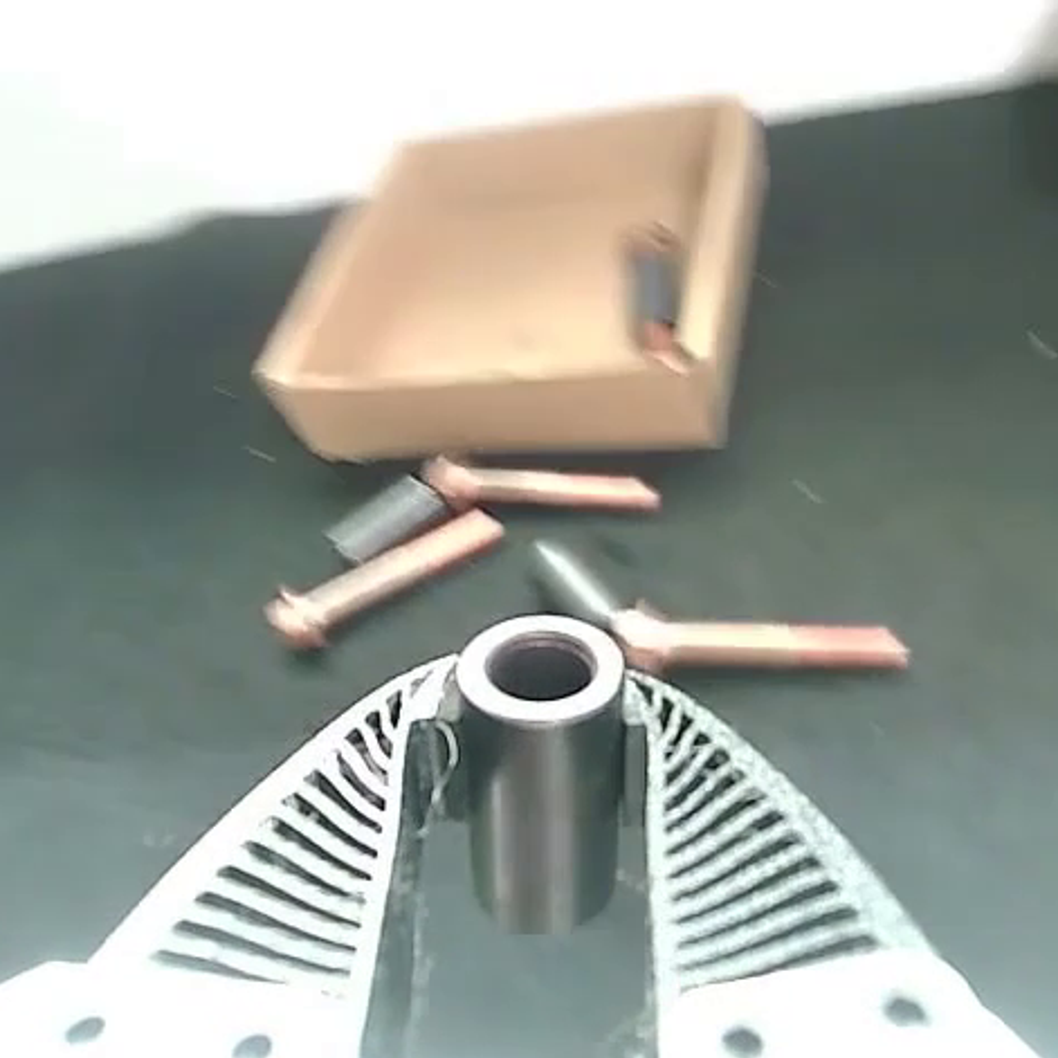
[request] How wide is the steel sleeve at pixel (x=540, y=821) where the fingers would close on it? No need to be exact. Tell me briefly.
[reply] Somewhere near 0.02 meters.
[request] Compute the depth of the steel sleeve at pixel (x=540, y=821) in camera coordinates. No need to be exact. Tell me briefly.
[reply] Somewhere near 0.12 meters.
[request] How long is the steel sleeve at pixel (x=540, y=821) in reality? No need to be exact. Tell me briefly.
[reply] Approximately 0.04 meters.
